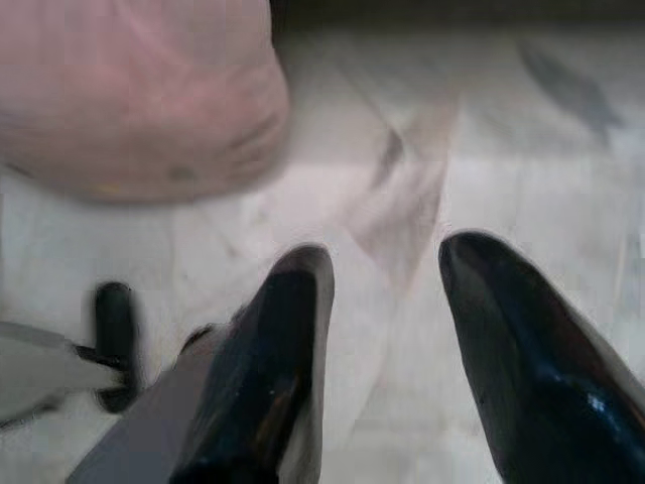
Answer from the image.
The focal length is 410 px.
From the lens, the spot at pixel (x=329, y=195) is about 0.633 m away.
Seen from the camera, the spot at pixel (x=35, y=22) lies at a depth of 0.336 m.
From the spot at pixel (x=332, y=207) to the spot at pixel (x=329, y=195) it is 0.020 m.
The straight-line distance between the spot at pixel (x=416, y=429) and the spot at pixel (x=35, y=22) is 0.683 m.
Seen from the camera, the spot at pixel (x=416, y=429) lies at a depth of 0.628 m.
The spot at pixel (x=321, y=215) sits 0.632 m from the camera.
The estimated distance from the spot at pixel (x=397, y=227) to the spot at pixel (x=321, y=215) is 0.121 m.
